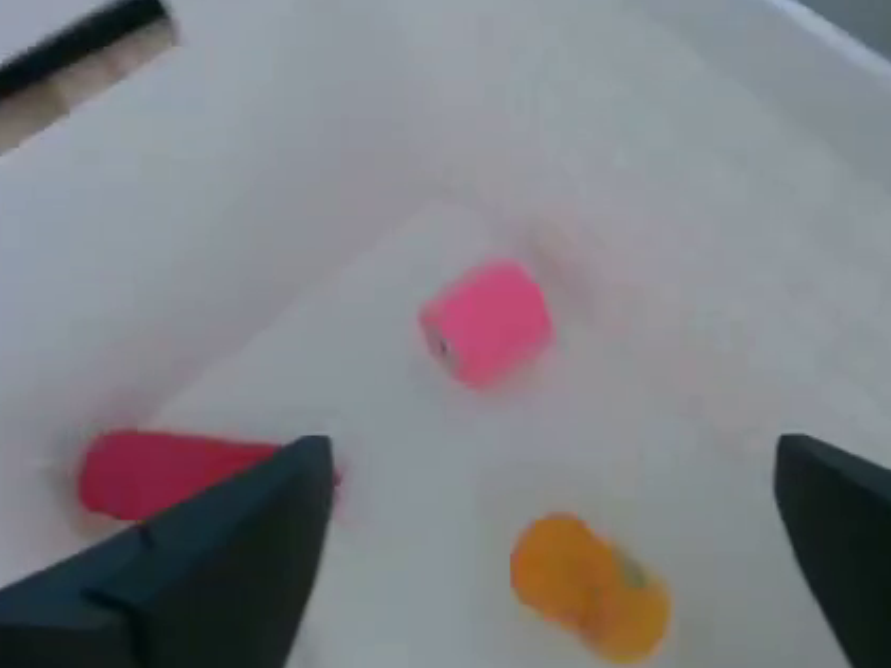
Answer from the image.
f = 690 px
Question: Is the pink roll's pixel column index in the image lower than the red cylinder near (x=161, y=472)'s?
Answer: no

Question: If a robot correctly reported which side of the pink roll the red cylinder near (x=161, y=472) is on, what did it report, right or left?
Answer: left

